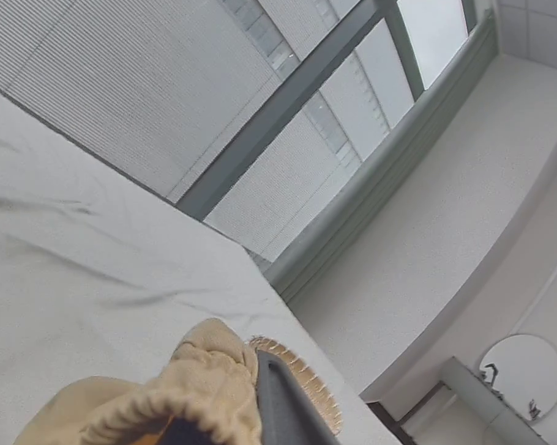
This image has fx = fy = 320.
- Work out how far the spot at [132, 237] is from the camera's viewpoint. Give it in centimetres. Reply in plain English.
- In camera coordinates, the spot at [132, 237] has a depth of 78.6 centimetres.
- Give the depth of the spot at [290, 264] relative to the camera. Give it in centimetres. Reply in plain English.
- The camera sees the spot at [290, 264] at a depth of 198.4 centimetres.
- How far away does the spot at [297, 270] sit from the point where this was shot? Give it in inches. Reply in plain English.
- In camera coordinates, the spot at [297, 270] has a depth of 80.5 inches.
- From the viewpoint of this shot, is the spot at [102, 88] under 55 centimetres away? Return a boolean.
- false
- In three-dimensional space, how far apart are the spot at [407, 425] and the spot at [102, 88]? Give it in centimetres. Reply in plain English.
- The real-world distance between the spot at [407, 425] and the spot at [102, 88] is approximately 287.8 centimetres.
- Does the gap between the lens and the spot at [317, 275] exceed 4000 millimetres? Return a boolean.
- false
